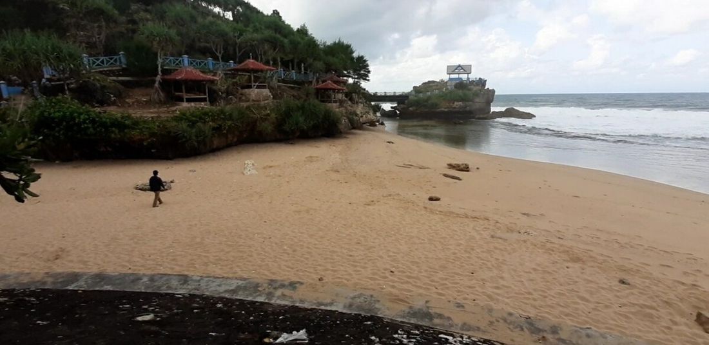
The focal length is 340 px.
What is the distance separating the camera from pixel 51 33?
81.8 feet

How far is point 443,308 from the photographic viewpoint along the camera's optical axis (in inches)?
190

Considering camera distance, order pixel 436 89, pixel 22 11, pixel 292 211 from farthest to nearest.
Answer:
pixel 436 89 > pixel 22 11 > pixel 292 211

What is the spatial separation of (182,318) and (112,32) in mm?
30901

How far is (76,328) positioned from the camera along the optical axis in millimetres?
3846

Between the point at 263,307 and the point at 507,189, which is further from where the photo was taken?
the point at 507,189

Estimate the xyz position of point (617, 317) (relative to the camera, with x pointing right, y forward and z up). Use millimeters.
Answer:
(3894, 5027, -2145)

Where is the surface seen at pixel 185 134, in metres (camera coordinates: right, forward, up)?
(-8.13, 16.33, 1.83)

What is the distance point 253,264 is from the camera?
6457mm

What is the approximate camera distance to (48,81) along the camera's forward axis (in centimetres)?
1952

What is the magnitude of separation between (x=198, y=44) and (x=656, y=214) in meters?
31.9

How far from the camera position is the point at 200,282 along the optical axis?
5.41m

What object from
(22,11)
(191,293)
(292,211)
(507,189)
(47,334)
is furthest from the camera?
(22,11)

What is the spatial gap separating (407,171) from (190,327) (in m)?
12.6

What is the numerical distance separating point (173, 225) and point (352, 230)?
452 cm

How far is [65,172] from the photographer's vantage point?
14328 mm

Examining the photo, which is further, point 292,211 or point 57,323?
point 292,211

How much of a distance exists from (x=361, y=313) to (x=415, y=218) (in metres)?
4.95

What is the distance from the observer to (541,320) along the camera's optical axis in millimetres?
4652

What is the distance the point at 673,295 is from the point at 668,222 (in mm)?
5720

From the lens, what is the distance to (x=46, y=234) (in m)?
8.05

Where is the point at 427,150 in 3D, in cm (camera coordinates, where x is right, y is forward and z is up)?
(473, 2217, 143)

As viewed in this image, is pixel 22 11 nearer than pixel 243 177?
No
